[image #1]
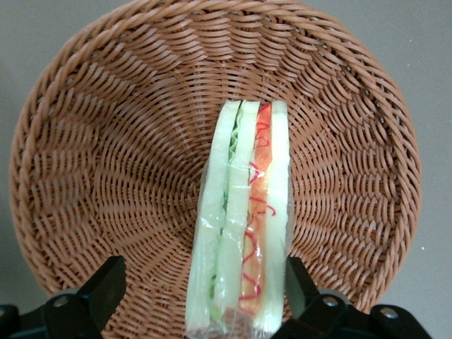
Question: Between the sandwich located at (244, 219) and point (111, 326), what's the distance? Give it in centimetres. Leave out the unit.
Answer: 16.4

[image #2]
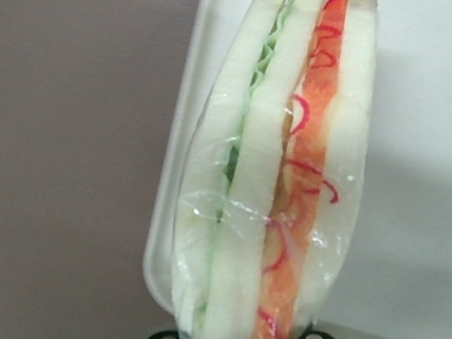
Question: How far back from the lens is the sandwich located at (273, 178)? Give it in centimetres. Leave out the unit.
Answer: 13.6

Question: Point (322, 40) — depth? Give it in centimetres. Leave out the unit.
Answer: 15.9

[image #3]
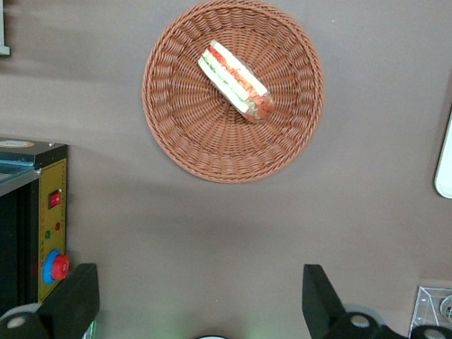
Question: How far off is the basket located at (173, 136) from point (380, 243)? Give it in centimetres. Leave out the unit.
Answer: 44.2

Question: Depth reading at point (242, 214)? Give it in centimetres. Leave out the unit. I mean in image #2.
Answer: 13.2

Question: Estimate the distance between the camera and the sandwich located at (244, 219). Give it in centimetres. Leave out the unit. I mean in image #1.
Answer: 15.2

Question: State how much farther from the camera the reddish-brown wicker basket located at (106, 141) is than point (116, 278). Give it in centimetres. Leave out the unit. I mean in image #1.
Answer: 8.8

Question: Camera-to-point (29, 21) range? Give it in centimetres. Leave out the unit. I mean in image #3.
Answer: 58.2

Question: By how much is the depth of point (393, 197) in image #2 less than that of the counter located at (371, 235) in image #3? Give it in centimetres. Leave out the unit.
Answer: 40.9

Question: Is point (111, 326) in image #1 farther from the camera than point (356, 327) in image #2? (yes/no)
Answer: no

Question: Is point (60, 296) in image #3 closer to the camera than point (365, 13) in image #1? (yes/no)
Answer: yes

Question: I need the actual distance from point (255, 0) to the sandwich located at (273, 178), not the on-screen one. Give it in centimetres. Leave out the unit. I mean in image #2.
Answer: 7.7

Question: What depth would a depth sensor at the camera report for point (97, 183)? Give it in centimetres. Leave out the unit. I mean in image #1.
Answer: 23.2

